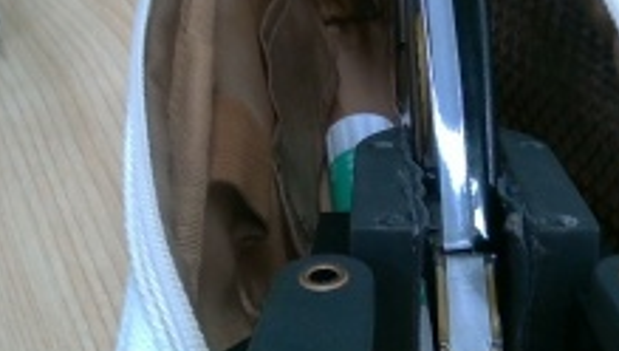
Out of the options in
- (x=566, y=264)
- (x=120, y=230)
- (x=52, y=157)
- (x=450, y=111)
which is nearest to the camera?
(x=566, y=264)

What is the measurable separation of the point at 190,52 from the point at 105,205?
0.414 feet

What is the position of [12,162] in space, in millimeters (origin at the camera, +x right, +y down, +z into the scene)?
(-115, -6, 259)

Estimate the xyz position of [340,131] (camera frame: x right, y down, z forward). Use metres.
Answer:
(0.011, -0.015, 0.202)

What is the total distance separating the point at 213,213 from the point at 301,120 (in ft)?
0.277

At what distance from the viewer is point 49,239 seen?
23.2cm

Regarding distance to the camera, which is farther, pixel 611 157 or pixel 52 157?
pixel 52 157

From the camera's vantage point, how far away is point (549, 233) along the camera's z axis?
0.070 meters

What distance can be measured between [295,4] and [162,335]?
152 millimetres

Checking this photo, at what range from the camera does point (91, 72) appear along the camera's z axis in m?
0.286

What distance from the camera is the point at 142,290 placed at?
0.077 meters

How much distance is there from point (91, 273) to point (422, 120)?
0.526 ft

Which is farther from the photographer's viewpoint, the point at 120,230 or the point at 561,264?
the point at 120,230

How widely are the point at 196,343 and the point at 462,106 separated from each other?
0.050 m

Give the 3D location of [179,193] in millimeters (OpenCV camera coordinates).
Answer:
(-20, 3, 100)

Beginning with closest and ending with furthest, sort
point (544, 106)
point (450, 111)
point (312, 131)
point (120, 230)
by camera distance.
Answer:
point (450, 111) → point (544, 106) → point (312, 131) → point (120, 230)

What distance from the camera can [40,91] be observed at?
284 mm

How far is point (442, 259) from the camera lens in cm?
8.5

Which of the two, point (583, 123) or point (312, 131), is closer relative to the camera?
point (583, 123)

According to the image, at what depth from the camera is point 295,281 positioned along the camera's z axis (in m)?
0.070

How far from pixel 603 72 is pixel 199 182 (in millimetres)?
80

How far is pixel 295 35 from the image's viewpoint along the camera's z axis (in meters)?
0.196

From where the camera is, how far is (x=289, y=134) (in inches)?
7.00
